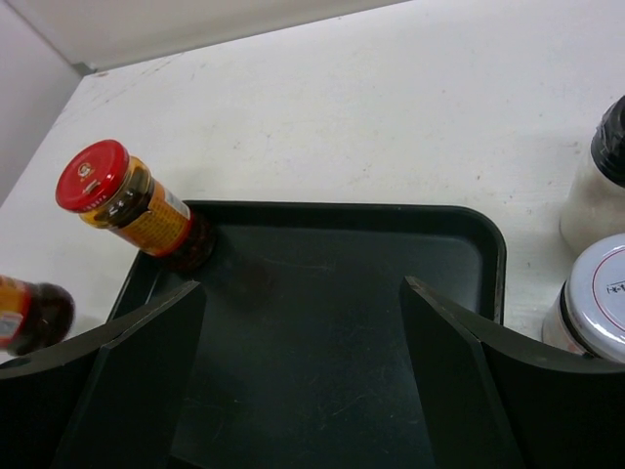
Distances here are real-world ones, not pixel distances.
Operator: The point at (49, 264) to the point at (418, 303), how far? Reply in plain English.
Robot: ~52 cm
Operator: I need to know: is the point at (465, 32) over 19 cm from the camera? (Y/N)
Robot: Y
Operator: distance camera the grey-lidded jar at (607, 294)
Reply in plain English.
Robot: Its depth is about 17 cm.
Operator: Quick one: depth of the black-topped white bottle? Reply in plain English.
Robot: The depth is 21 cm.
